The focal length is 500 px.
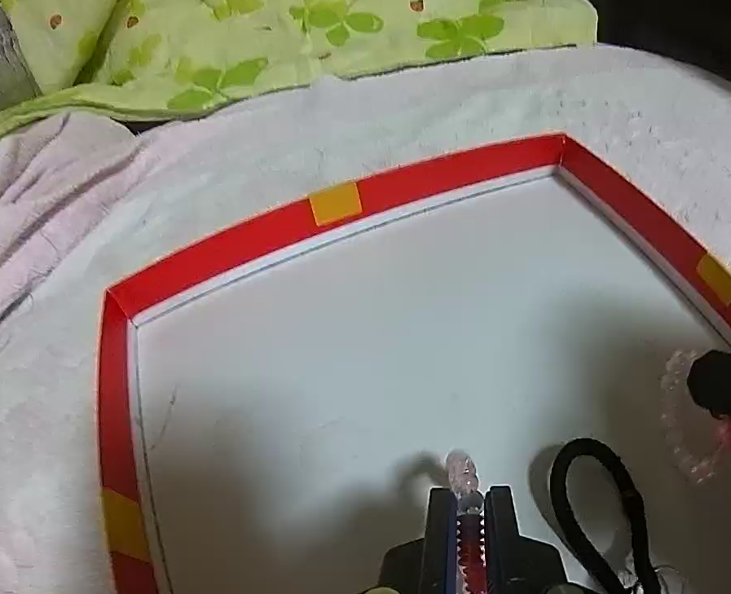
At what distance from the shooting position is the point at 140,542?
15.3cm

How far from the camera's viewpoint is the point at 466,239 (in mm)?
244

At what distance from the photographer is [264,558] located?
0.500 ft

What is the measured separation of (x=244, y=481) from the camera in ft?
0.570

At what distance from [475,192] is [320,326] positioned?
0.379 ft

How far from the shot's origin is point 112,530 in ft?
0.468

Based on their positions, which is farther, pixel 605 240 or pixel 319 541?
pixel 605 240

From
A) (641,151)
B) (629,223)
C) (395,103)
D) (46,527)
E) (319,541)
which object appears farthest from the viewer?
(395,103)

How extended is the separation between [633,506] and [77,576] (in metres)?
0.220

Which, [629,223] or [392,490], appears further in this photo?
[629,223]

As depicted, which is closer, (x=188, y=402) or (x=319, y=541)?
(x=319, y=541)

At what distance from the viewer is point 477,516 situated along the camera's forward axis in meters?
0.120

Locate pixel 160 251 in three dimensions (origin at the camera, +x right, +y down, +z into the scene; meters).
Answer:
(-0.132, -0.032, 0.304)

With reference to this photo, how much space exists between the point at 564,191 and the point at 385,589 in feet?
0.803

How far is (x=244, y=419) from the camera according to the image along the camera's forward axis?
19.3 cm

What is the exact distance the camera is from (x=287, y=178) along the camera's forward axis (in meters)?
0.328

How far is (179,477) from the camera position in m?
0.180

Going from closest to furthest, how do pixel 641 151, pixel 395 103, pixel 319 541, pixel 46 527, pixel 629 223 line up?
pixel 319 541 < pixel 46 527 < pixel 629 223 < pixel 641 151 < pixel 395 103

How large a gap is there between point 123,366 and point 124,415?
0.096ft

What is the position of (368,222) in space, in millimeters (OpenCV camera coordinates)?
(1, -39, 259)

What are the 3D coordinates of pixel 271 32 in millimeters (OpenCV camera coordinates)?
(-119, -305, 514)

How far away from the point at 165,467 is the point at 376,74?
0.399 metres

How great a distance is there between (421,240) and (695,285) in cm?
13.5
